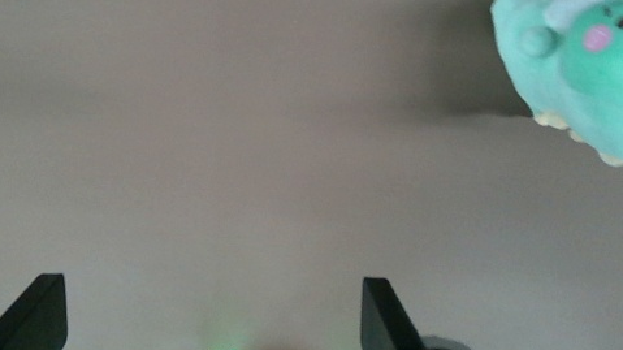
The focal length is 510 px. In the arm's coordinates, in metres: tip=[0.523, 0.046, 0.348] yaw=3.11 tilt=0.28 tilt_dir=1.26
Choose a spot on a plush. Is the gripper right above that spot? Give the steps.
Plush: at (593, 70)
Where the gripper would land: (265, 31)
Offset right in the image ≈ 0.219 m
Offset up in the image ≈ 0.015 m, after correcting for the viewing angle (in raw pixels, the point is below the landing spot)
Image right, in the arm's axes = (cos(yaw), sin(yaw)) = (cos(3.11), sin(3.11)) = (-1.000, 0.032)
Image up, in the arm's axes = (-sin(yaw), cos(yaw)) = (-0.032, -1.000)
Move = offset right × image right + offset up × image up = 0.219 × (-1.000, 0.032) + 0.015 × (-0.032, -1.000) = (-0.219, -0.008) m
New position = tip + move = (0.523, 0.046) + (-0.219, -0.008) = (0.304, 0.038) m
Distance to move = √((-0.219)² + (-0.008)²) = 0.219 m
Lined up (within 0.02 m)? 0.219 ≥ 0.02, so no
